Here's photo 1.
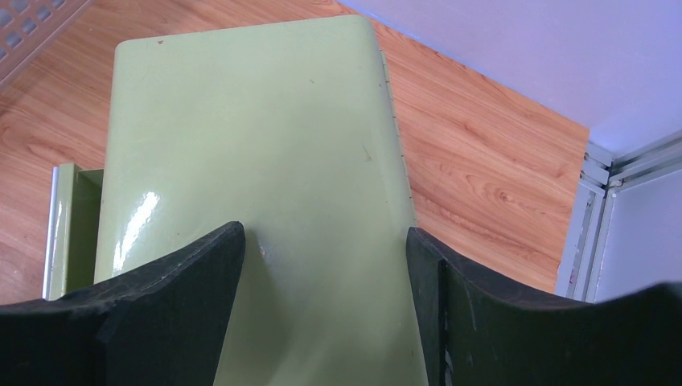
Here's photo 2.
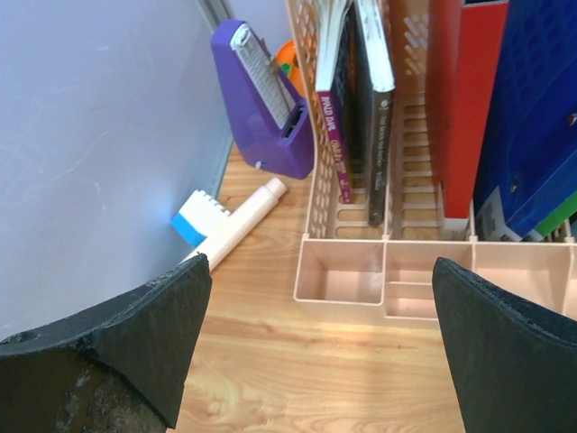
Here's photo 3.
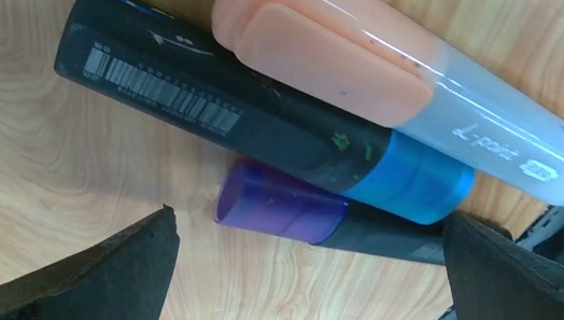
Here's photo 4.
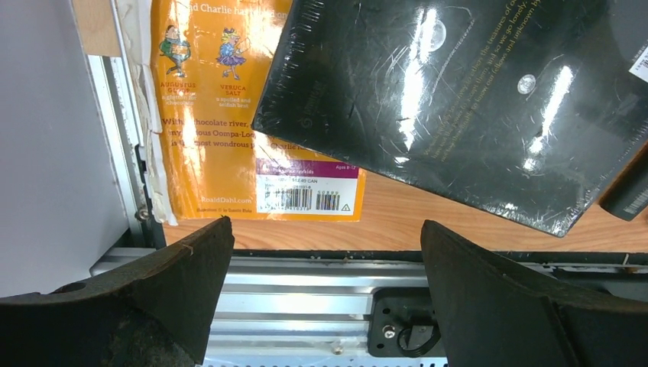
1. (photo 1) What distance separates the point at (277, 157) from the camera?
About 6 inches from the camera.
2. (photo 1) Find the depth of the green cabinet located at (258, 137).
I'd estimate 6 inches.
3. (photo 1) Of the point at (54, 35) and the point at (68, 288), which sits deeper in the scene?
Probably the point at (54, 35).
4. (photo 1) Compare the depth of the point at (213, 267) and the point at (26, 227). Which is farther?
Probably the point at (26, 227).
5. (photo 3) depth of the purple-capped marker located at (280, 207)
The purple-capped marker located at (280, 207) sits about 5 inches away.
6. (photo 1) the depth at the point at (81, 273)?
That's 10 inches.
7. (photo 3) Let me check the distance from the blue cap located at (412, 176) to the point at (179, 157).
Just about 3 inches.
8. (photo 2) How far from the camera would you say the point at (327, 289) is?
Estimated at 18 inches.
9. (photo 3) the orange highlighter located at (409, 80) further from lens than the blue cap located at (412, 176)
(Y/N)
N
